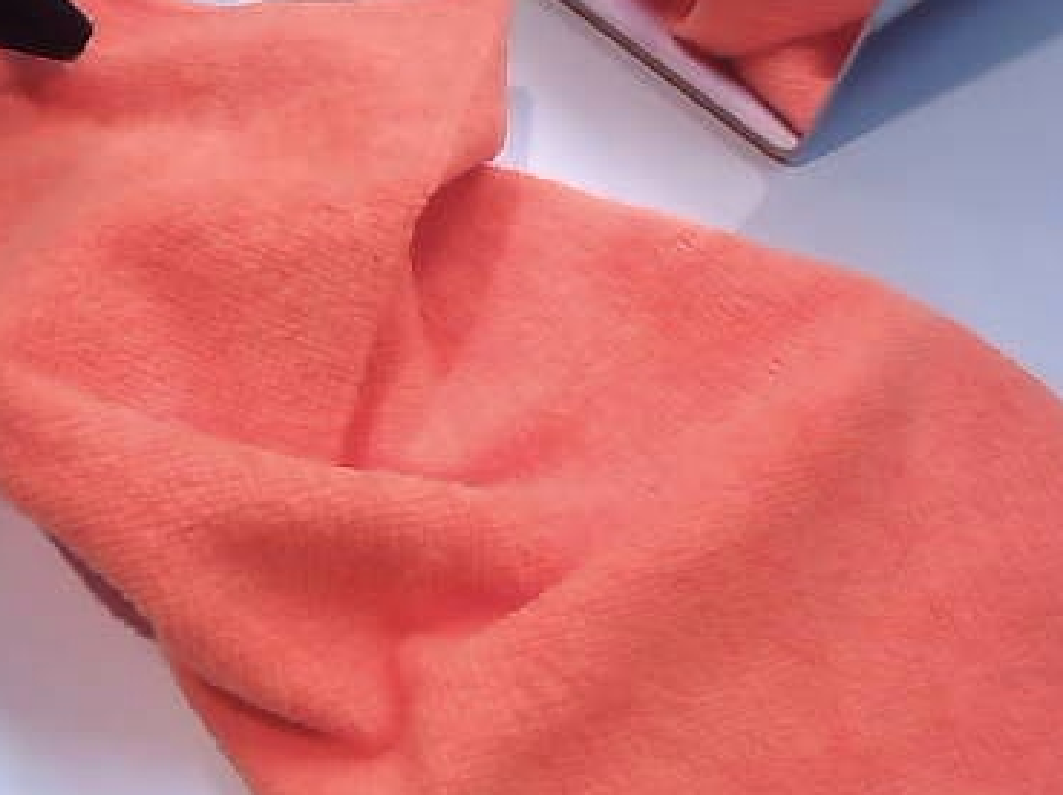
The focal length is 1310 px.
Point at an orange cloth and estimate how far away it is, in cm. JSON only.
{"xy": [652, 600], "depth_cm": 21.4}
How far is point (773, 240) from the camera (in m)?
0.280
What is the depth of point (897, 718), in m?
0.227
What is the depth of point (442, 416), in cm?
24.9
